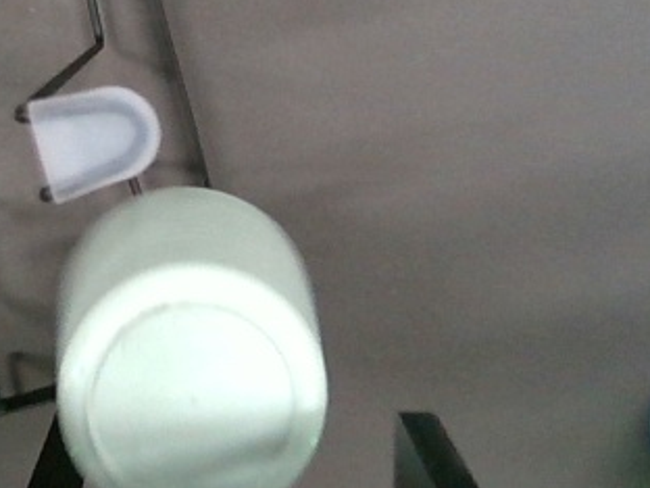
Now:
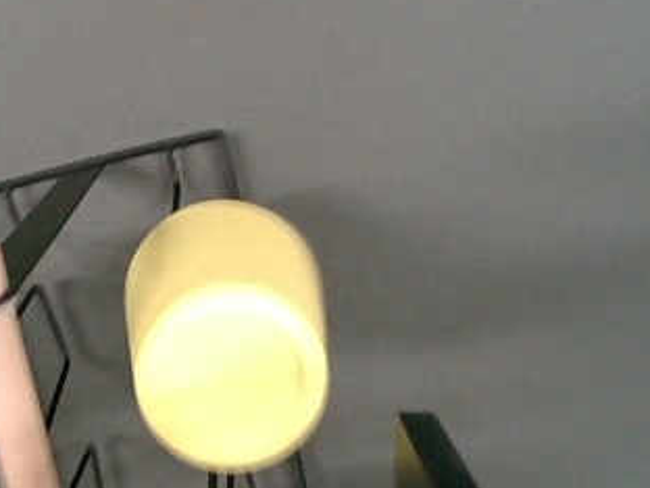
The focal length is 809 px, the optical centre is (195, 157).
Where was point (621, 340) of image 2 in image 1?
[634, 72]
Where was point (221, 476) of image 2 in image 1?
hidden
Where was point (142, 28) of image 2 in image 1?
out of view
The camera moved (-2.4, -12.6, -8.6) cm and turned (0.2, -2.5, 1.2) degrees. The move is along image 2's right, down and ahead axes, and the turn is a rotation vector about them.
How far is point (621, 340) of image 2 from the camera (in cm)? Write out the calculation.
Match in image 1: (634, 72)
Lens distortion: small
Without the rotation = (634, 72) rotated by (-0.2, 2.5, -1.2) degrees = (679, 63)
Parallax in y = 63 - 340 = -277 px
Pixels from centre = 63 - 157 = -94 px
Depth = (focal length * move down - pixels from centre * move ahead) / parallax = (809 * (-12.6) - (-94) * (-8.6)) / (-277) = (-10193.4 - 808.4) / (-277) = -11001.8 / (-277) = 39.7 cm
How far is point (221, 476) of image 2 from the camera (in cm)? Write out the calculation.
Match in image 1: hidden, so can't triangulate
Depth by eye: about 41.0 cm
